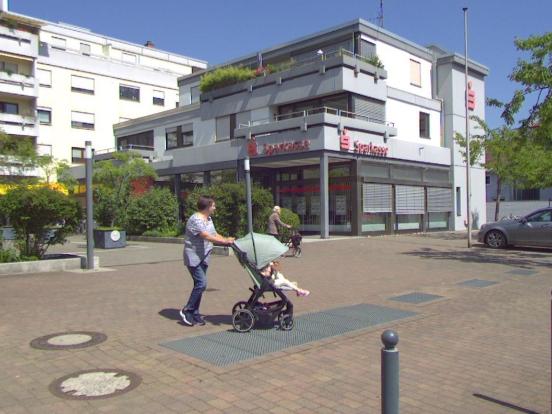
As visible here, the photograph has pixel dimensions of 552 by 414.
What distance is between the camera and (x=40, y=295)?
8167 mm

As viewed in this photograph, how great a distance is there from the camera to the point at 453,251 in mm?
16218

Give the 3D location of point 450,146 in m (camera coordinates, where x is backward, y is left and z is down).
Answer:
(-28.97, -9.59, -3.22)

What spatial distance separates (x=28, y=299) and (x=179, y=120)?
23.9 m

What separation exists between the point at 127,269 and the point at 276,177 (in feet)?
47.2

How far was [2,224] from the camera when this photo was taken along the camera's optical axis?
12197 millimetres

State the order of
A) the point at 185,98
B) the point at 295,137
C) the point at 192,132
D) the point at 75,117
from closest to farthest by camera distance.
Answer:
1. the point at 295,137
2. the point at 192,132
3. the point at 185,98
4. the point at 75,117

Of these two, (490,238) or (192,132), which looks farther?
(192,132)

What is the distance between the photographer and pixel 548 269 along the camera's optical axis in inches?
482

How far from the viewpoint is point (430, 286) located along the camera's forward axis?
950cm

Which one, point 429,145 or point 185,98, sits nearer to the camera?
point 429,145

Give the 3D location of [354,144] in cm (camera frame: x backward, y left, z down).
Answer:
(-2219, -334, -257)

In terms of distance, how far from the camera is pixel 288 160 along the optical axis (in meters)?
23.1

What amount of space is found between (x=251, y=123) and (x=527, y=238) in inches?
556

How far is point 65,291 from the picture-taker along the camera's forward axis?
8.56 m

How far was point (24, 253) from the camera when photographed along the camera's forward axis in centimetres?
1253

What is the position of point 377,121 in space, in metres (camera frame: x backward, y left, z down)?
(-23.56, -4.55, -3.72)

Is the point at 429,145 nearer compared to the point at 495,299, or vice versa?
the point at 495,299

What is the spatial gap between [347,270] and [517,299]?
395cm

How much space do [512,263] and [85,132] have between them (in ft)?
113

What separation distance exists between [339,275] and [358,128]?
12.8 metres

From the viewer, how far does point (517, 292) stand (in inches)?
360

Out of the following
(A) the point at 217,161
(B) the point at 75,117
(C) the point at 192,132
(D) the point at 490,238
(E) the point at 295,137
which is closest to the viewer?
(D) the point at 490,238
